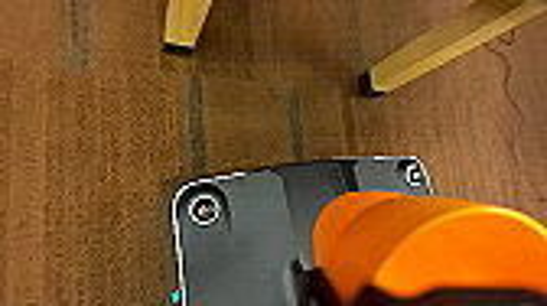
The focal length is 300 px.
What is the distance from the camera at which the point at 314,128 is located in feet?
3.32

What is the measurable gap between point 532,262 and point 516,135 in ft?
5.71

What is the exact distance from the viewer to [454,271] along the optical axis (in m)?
0.13

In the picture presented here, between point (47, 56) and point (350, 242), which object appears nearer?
point (350, 242)

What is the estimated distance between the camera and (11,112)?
691 millimetres

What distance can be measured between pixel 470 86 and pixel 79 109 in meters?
1.56

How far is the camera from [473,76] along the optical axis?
140.1cm

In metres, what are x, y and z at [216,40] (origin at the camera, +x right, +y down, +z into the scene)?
(-0.176, -0.348, 0.914)

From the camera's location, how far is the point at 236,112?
0.91 m

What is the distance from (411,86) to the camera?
1.23 meters

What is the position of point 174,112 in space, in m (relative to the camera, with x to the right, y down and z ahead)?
(-0.280, -0.115, 0.833)

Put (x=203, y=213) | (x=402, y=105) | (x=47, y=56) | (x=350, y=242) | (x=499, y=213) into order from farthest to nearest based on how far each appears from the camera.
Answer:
(x=402, y=105) > (x=47, y=56) > (x=203, y=213) > (x=350, y=242) > (x=499, y=213)

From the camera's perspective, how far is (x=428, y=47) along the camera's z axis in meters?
0.89

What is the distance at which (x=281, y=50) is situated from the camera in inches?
39.64

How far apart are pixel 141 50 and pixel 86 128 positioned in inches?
10.19

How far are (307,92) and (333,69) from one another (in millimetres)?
153

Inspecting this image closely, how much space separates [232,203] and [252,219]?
1.96 inches

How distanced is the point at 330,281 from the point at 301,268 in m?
0.47

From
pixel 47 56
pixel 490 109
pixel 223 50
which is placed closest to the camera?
pixel 47 56

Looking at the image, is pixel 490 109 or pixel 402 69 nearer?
pixel 402 69

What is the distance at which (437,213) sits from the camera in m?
0.12

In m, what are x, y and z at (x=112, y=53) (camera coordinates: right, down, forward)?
(-0.431, -0.267, 0.790)

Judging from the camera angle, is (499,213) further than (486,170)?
No
